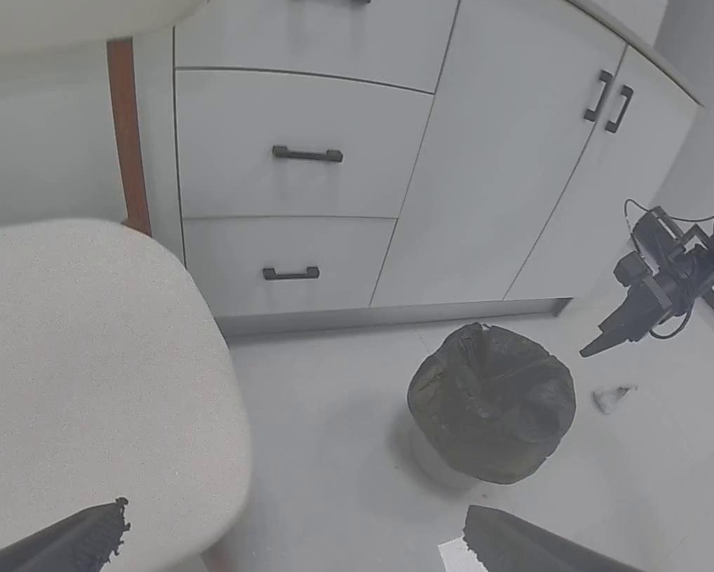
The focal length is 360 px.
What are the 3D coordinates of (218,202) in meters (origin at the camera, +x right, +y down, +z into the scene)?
(-0.208, -0.133, 0.531)

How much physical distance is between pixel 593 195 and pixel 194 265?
2.934 ft

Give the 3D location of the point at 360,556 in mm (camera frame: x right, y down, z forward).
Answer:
(21, 427, 490)

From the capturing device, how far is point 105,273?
0.266m

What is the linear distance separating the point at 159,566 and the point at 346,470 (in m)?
0.525

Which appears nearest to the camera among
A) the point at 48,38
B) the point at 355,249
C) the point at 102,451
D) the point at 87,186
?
the point at 102,451

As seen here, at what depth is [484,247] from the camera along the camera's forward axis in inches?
31.75

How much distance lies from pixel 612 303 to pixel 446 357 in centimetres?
128.2

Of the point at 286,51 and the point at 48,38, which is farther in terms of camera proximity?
the point at 286,51

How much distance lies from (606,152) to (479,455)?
705mm

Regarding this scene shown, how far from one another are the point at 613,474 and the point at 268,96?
3.455 ft

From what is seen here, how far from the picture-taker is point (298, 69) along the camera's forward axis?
453 mm

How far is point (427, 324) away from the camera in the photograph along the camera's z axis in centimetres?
99.8

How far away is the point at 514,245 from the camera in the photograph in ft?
2.732

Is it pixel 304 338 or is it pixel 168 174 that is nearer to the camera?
pixel 168 174

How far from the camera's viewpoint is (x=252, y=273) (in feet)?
2.097

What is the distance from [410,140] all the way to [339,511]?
62.1cm

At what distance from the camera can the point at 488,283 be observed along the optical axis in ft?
2.937

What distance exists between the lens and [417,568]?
1.614 ft

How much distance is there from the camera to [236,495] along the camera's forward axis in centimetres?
16.7

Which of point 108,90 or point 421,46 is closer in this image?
point 108,90

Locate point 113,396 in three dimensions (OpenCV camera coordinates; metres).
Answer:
(-0.145, 0.063, 0.179)

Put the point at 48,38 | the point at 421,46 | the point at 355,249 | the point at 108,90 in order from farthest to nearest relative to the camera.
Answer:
the point at 355,249
the point at 421,46
the point at 108,90
the point at 48,38
